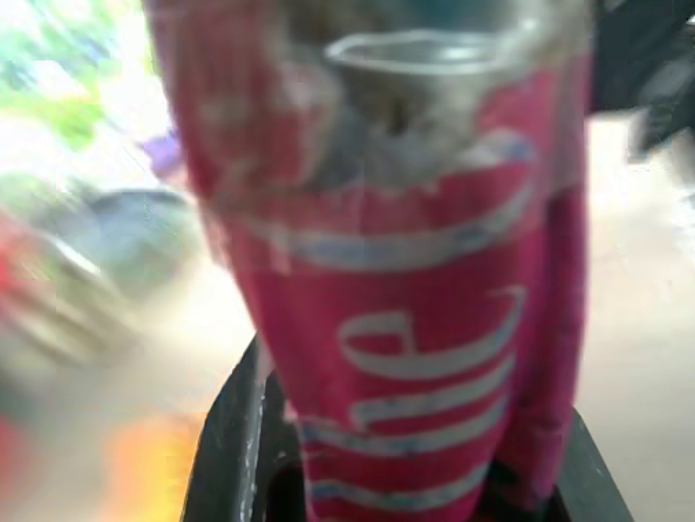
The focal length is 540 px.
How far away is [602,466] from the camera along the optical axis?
66mm

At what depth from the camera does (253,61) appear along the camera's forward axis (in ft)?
0.20

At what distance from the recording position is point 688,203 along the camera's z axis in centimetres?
47.6

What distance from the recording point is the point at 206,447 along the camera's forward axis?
0.06 metres

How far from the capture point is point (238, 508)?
58 mm

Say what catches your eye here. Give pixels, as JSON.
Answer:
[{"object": "pink snack bag", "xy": [418, 341]}]

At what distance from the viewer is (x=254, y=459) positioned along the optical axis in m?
0.06
